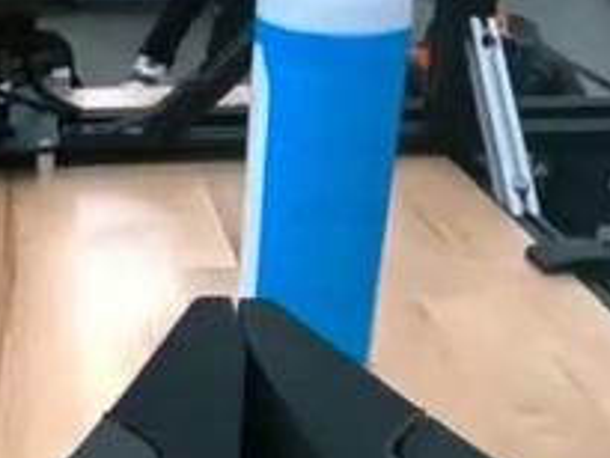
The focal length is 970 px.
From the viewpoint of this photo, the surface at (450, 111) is 758 mm away.
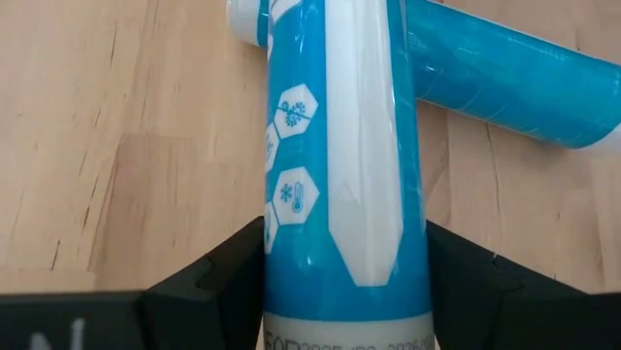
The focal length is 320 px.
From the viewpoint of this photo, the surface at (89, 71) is 173 mm away.
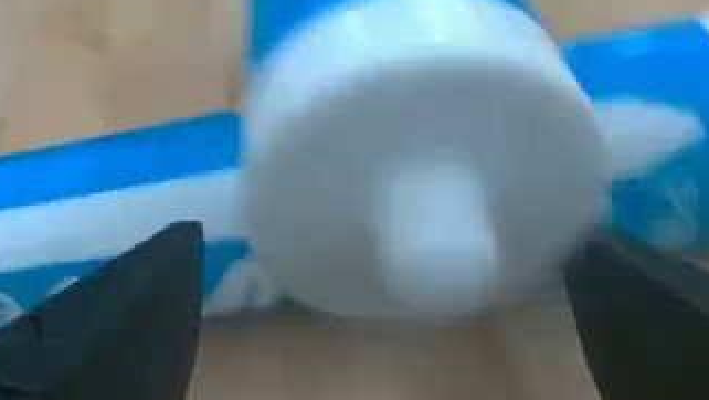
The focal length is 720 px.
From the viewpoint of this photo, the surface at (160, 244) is 94 mm away.
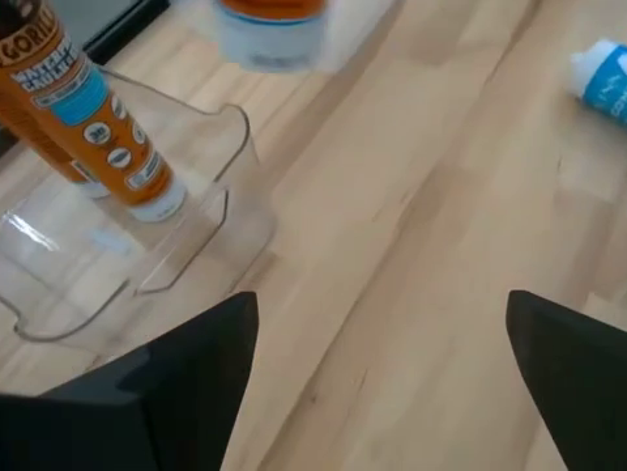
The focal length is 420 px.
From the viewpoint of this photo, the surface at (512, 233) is 307 mm away.
